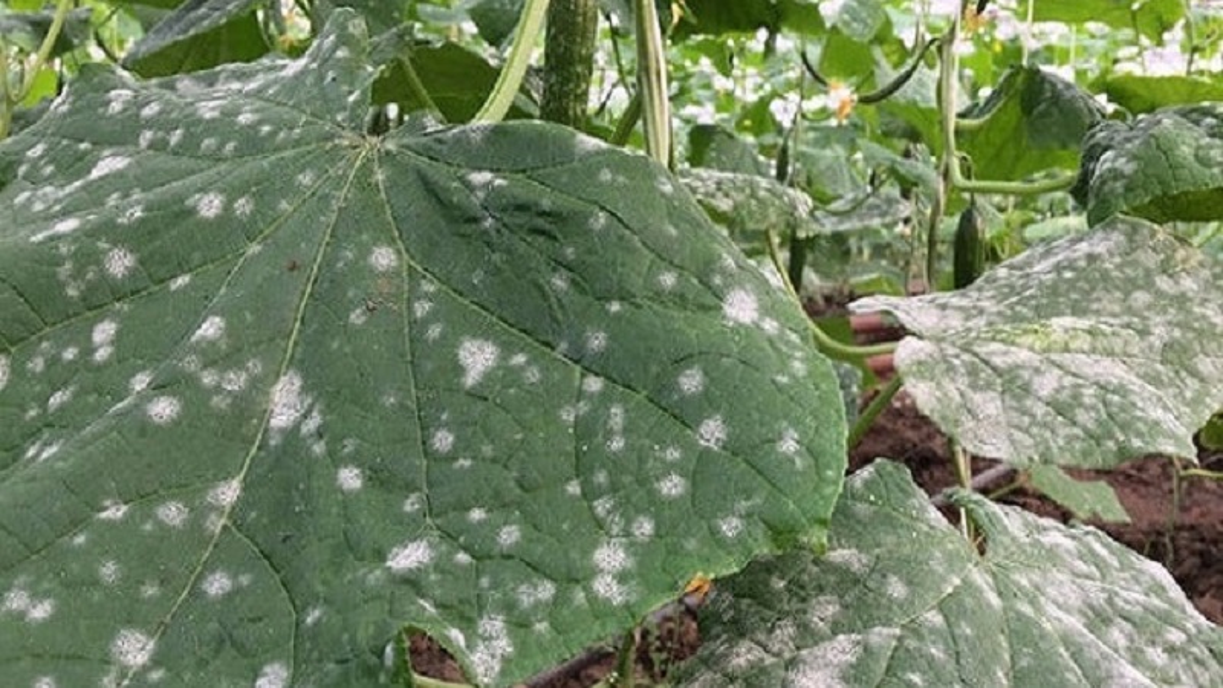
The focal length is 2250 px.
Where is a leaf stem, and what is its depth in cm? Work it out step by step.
Pixel: (814, 326)
Edge pixels: (765, 228), (859, 361)
Size in the image = √((859 - 765)² + (361 - 228)²) = 163 px
Actual size ≈ 9.6 cm
Depth = focal length · actual size / size in the image = 2250 · 9.6 / 163 = 132.5 cm
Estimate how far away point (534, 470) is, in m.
1.017
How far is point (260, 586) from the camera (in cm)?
99.7
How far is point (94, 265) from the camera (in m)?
1.087
